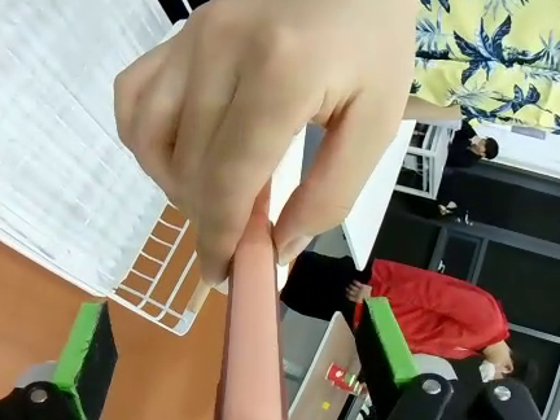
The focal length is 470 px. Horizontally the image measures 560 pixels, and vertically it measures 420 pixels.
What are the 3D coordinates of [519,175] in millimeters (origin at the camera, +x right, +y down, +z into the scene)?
(2827, -366, 5054)

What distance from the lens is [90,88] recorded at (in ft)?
1.508

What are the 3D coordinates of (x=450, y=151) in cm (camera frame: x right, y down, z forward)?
(178.3, -59.1, 466.2)

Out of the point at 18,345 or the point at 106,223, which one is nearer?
the point at 18,345

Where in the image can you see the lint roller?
[252,384]

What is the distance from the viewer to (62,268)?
483mm

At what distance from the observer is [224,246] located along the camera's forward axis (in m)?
0.178

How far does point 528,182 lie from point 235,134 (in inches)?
221.48

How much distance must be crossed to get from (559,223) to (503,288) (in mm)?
986

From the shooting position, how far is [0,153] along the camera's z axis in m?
0.383

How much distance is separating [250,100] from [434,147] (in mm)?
4368

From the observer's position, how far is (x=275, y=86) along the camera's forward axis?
6.14 inches

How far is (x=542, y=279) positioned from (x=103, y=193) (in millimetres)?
4936

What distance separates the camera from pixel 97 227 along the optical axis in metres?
0.525

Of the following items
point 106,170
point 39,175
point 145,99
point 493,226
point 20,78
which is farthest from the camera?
point 493,226

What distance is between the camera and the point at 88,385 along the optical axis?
11.6 cm

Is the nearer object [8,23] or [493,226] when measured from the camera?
[8,23]

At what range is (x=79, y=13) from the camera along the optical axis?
417 mm
